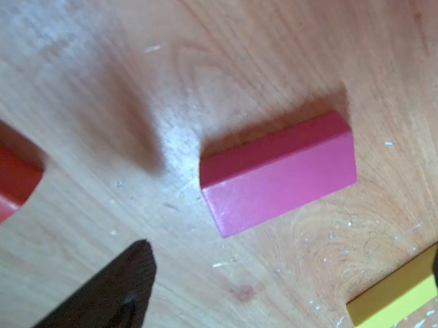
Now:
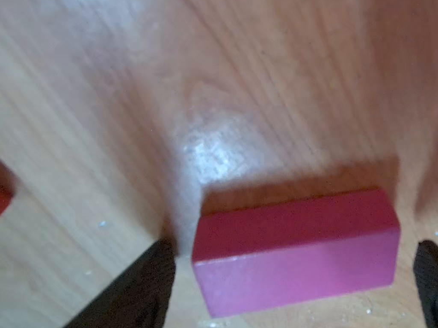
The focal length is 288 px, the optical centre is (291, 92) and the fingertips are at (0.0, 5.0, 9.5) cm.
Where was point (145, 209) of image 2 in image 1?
[154, 162]
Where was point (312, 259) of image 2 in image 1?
[292, 170]
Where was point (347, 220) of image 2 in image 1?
[312, 136]
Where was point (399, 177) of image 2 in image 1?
[348, 100]
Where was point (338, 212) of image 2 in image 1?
[305, 133]
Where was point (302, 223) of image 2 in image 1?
[280, 145]
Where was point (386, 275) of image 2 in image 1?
[351, 173]
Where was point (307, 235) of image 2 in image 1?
[284, 151]
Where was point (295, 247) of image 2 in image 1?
[277, 161]
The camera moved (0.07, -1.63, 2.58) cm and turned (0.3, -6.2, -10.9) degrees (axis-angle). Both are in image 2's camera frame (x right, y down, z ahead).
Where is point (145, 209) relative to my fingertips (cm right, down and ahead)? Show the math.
Same point in image 1: (154, 162)
Lens distortion: small
Without the rotation = (154, 162) rotated by (-0.3, 6.2, 10.9) degrees = (180, 137)
Parallax in y = 137 - 209 = -72 px
Pixels from centre = 137 - 92 = 45 px
Depth = (focal length * move down - pixels from centre * move ahead) / parallax = (288 * (-1.63) - 45 * 2.58) / (-72) = (-469.44 - 116.1) / (-72) = -585.54 / (-72) = 8.1 cm
Right of the camera: about -4.1 cm
Down from the camera: about 3.1 cm
Offset = (right, down, depth) - fingertips = (-4.1, 3.1, 8.1) - (0.0, 5.0, 9.5) = (-4.1, -1.9, -1.4) cm
Between the fingers? no
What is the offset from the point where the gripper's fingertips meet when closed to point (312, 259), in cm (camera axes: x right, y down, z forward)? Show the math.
Same point in image 1: (292, 170)
Lens distortion: small
Without the rotation = (292, 170) rotated by (-0.3, 6.2, 10.9) degrees = (308, 174)
Parallax in y = 174 - 259 = -85 px
Pixels from centre = 174 - 92 = 82 px
Depth = (focal length * move down - pixels from centre * move ahead) / parallax = (288 * (-1.63) - 82 * 2.58) / (-85) = (-469.44 - 211.56) / (-85) = -681 / (-85) = 8.0 cm
Right of the camera: about 0.6 cm
Down from the camera: about 4.4 cm
Offset = (right, down, depth) - fingertips = (0.6, 4.4, 8.0) - (0.0, 5.0, 9.5) = (0.6, -0.6, -1.5) cm
Between the fingers? maybe
